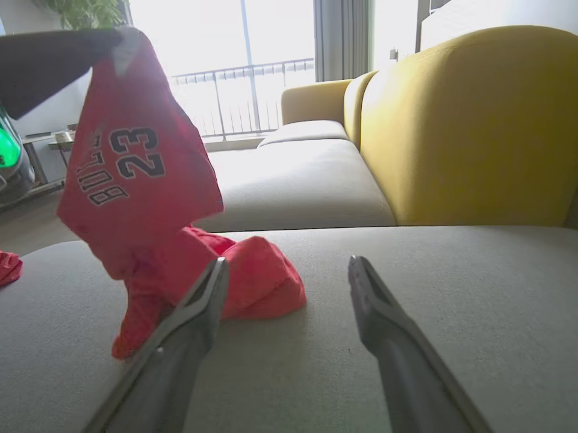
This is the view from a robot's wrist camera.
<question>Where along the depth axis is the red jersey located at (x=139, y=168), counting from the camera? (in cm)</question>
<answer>20.9cm.</answer>
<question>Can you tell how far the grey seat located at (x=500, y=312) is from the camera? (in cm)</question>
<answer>28.6cm.</answer>
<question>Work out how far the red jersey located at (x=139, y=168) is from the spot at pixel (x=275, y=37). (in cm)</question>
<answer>415.6cm.</answer>
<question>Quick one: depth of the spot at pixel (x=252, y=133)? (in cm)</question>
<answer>417.4cm.</answer>
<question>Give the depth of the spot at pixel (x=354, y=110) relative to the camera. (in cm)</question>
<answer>176.5cm.</answer>
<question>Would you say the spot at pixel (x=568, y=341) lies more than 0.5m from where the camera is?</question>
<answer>No.</answer>
